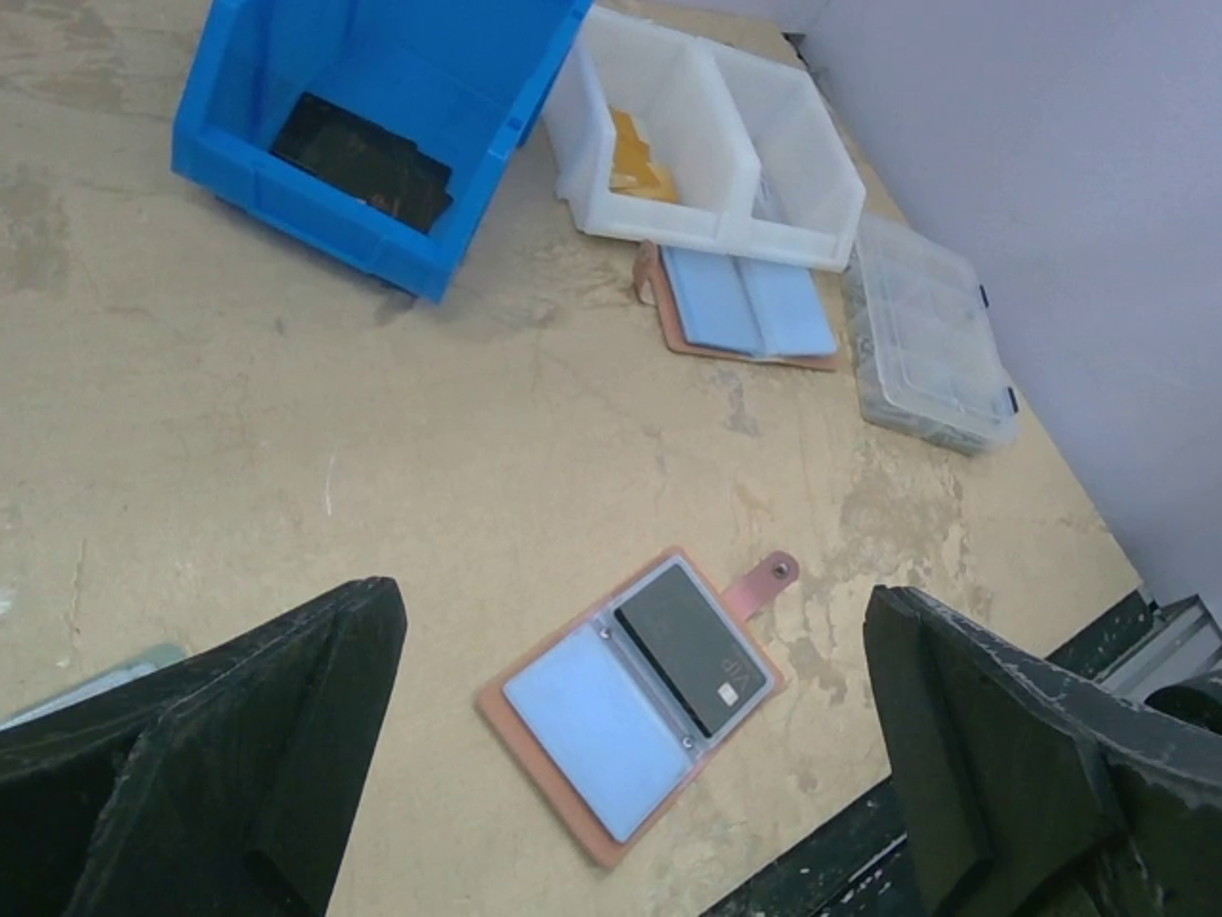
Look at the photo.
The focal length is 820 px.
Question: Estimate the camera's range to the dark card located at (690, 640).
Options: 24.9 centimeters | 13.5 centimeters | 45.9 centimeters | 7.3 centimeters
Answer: 45.9 centimeters

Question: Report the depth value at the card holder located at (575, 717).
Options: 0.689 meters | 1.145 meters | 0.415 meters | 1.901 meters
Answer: 0.415 meters

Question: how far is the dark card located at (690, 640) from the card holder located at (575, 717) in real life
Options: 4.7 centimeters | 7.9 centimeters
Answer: 7.9 centimeters

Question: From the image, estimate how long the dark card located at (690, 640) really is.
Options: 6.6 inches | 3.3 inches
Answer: 3.3 inches

